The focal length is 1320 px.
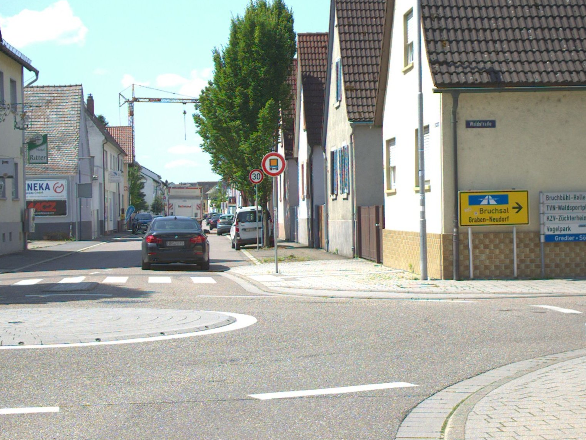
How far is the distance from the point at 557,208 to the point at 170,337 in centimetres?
1329

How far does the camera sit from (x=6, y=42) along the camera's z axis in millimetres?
49632

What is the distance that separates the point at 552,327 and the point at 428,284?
29.2ft

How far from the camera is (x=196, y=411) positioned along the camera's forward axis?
9791mm

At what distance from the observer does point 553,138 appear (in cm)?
2619

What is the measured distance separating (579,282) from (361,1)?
776 inches

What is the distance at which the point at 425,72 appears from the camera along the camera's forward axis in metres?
29.4

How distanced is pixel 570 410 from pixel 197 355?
474 cm

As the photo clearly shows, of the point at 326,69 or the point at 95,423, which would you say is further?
the point at 326,69

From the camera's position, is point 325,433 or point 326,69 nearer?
point 325,433

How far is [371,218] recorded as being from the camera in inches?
1563

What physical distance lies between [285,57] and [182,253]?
1876 cm

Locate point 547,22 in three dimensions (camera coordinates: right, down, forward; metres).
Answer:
(5.22, -4.02, 27.20)

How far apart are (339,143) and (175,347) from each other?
33.4 metres

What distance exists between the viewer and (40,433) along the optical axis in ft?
29.3

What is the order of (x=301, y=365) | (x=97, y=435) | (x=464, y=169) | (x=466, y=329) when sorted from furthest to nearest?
1. (x=464, y=169)
2. (x=466, y=329)
3. (x=301, y=365)
4. (x=97, y=435)

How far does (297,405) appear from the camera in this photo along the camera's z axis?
10192 millimetres

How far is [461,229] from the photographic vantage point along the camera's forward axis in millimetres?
26192

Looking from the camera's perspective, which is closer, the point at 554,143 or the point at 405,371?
the point at 405,371

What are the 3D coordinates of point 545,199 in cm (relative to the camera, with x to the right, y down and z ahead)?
(499, -41, 2622)

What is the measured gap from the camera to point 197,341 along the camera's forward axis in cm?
1451

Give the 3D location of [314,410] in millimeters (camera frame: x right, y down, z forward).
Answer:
(157, 1409, 9887)

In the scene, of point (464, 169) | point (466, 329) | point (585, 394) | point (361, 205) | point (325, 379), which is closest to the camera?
point (585, 394)
